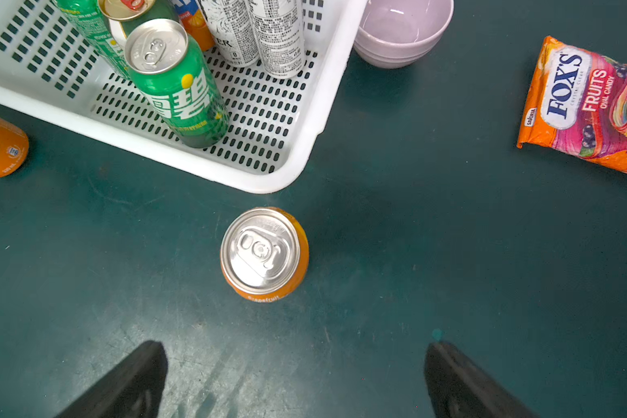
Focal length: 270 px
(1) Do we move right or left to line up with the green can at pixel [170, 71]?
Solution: left
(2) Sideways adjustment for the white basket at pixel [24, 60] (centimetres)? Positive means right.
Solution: -29.2
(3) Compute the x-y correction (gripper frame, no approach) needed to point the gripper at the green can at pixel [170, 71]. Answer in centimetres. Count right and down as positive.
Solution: -10.1, -7.9
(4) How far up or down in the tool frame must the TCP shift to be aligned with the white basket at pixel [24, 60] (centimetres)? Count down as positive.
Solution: -8.6
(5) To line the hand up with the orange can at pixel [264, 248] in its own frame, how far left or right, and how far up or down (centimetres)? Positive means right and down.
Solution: -1.8, 2.2
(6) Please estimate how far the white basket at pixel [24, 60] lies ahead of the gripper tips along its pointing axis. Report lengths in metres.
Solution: 0.264
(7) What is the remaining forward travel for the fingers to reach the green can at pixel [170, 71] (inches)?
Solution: 7.3
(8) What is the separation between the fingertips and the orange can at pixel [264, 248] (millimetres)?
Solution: 97
